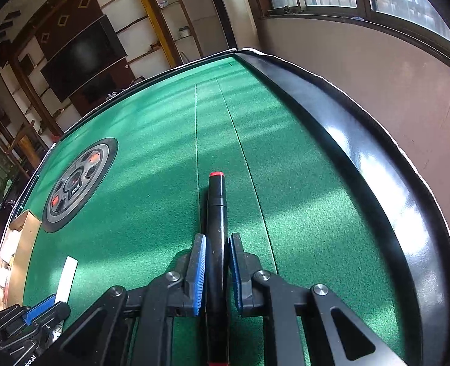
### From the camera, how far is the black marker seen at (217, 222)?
The black marker seen at (217, 222) sits 0.129 m from the camera.

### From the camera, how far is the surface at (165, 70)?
The surface at (165, 70) sits 1.998 m from the camera.

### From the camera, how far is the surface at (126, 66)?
The surface at (126, 66) sits 1.814 m from the camera.

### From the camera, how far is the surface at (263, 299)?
The surface at (263, 299) sits 0.066 m from the camera.

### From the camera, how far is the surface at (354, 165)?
The surface at (354, 165) sits 0.137 m from the camera.

